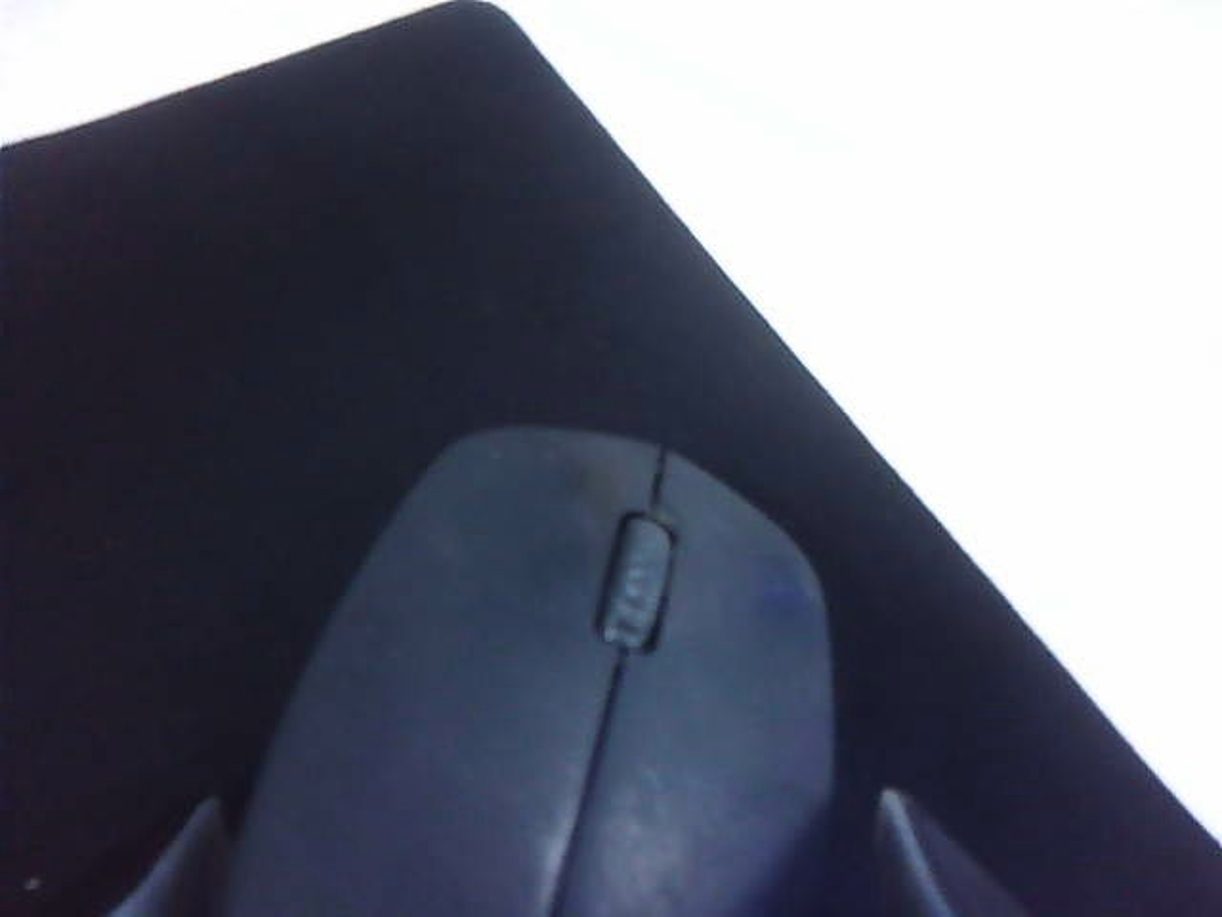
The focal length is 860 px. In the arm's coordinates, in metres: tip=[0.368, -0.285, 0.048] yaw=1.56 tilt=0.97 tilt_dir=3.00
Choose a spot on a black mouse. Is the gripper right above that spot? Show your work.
Black mouse: at (554, 707)
Spot straight below the gripper: (542, 807)
Gap right in the image ≈ 0.000 m
Gap up in the image ≈ 0.009 m
Image right, in the arm's axes = (cos(yaw), sin(yaw)) = (cos(1.56), sin(1.56)) = (0.011, 1.000)
Image up, in the arm's axes = (-sin(yaw), cos(yaw)) = (-1.000, 0.011)
Move = gap right × image right + gap up × image up = 0.000 × (0.011, 1.000) + 0.009 × (-1.000, 0.011) = (-0.009, 0.000) m
New position = tip + move = (0.368, -0.285) + (-0.009, 0.000) = (0.359, -0.285) m
Length of the move = √((-0.009)² + 0.000²) = 0.009 m
Lined up (within 0.02 m)? 0.009 < 0.02, so yes
